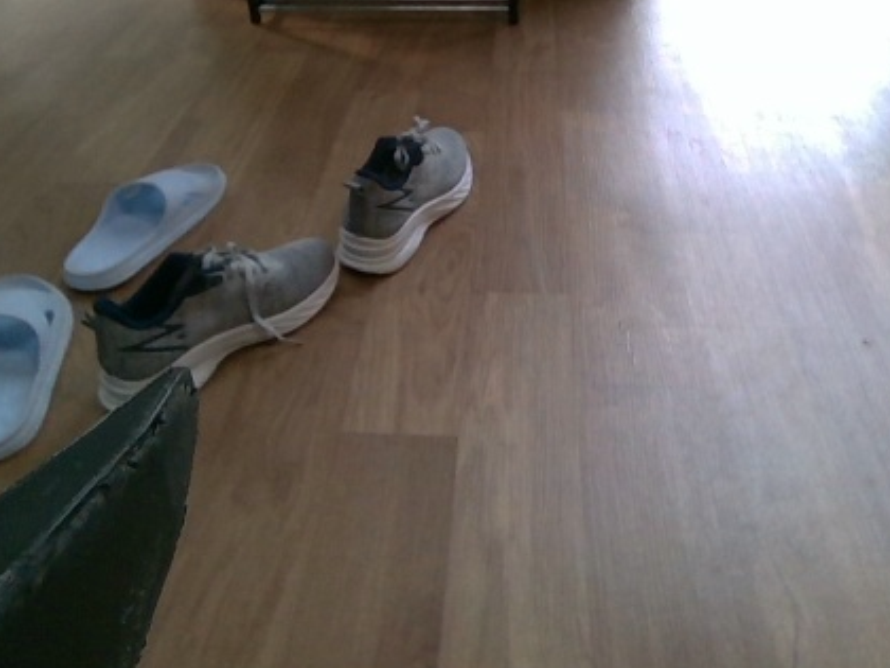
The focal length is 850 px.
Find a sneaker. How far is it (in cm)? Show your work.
Position in the image: (416, 177)
Edge pixels: (340, 257), (455, 133)
Size in pixels = √((455 - 340)² + (257 - 133)²) = 169 px
Actual size ≈ 19.9 cm
Depth = focal length · actual size / size in pixels = 850 · 19.9 / 169 = 100.1 cm
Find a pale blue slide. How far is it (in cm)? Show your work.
Position in the image: (155, 208)
Edge pixels: (66, 279), (208, 164)
Size in pixels = √((208 - 66)² + (279 - 164)²) = 183 px
Actual size ≈ 21.3 cm
Depth = focal length · actual size / size in pixels = 850 · 21.3 / 183 = 98.9 cm
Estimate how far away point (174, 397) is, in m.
0.09
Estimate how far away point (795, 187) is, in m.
1.07
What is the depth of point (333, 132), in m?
1.22
